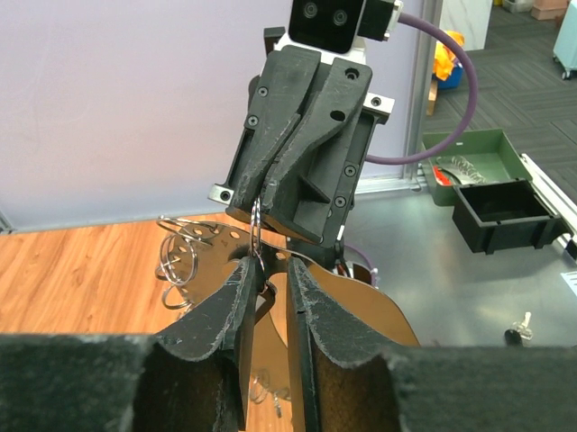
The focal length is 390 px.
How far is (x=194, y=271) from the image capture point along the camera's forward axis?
0.538ft

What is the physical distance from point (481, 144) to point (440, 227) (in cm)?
28.5

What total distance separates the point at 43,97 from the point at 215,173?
0.38 metres

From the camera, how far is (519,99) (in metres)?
2.88

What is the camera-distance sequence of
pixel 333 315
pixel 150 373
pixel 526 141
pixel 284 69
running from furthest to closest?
1. pixel 526 141
2. pixel 284 69
3. pixel 333 315
4. pixel 150 373

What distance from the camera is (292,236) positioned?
0.18m

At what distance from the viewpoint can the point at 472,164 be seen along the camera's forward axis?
927 mm

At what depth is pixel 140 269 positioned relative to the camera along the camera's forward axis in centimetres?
77.6

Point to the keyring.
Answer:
[255,229]

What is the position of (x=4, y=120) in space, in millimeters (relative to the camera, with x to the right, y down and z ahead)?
(-592, -200, 784)

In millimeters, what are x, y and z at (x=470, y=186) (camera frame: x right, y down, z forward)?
(349, -56, 762)

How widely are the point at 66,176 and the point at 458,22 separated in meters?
3.66

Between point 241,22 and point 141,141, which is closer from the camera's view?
point 241,22

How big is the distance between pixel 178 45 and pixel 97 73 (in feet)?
0.56

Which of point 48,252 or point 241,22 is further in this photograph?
point 48,252

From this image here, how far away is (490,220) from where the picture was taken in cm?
78.2

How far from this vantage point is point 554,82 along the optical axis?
304.3 centimetres

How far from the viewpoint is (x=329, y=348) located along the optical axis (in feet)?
0.23
